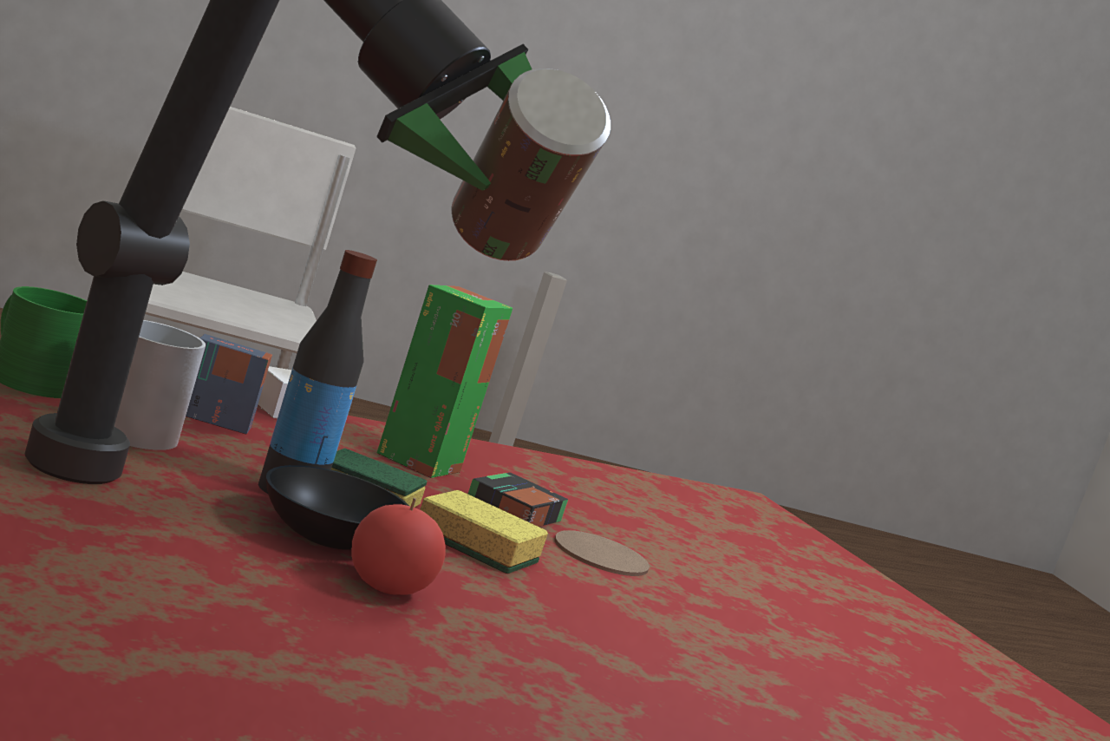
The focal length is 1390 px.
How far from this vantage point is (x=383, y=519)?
1.100m

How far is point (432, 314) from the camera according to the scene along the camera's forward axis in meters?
1.478

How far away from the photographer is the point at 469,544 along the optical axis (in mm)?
1275

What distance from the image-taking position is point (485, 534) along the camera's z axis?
4.161ft

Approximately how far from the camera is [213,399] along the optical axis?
1414 millimetres

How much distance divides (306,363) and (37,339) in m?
0.277

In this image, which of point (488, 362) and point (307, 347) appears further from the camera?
point (488, 362)

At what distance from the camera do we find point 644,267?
4.662 meters

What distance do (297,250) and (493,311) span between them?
3.006m

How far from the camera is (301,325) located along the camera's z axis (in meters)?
3.012

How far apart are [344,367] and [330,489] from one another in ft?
0.368

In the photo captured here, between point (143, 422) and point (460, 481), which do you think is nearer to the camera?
point (143, 422)

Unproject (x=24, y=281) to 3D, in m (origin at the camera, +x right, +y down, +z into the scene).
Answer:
(-1.598, -0.268, 4.193)

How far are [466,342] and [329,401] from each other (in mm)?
248

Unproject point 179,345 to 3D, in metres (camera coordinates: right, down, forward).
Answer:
(-0.359, -0.024, 1.332)

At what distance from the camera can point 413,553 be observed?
1.090 meters

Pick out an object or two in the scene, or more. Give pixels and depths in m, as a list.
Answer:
- mug [38, 339]: 1.314 m
- bottle [323, 376]: 1.240 m

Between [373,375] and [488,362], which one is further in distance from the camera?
[373,375]
